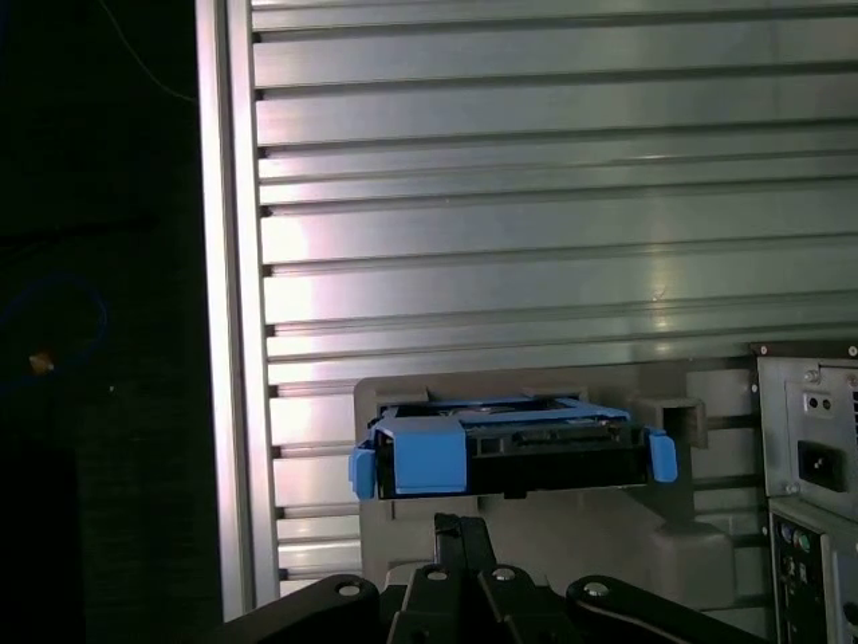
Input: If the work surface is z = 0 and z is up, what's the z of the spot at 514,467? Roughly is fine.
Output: 6 in
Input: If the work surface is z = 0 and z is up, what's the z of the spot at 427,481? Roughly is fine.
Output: 6 in
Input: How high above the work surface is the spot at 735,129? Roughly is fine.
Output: 0 in
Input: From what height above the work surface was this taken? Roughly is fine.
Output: 14 in
